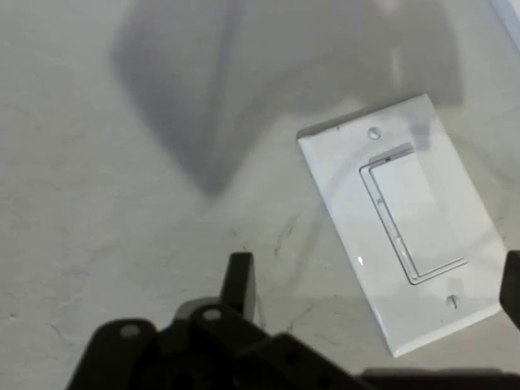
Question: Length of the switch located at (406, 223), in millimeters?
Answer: About 124 mm.

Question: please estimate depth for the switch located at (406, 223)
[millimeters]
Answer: About 232 mm.

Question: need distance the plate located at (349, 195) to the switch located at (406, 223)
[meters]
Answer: About 0.032 m.

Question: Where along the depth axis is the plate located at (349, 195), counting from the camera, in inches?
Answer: About 9.2 in.

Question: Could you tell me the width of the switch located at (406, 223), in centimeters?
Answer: About 7.7 cm.

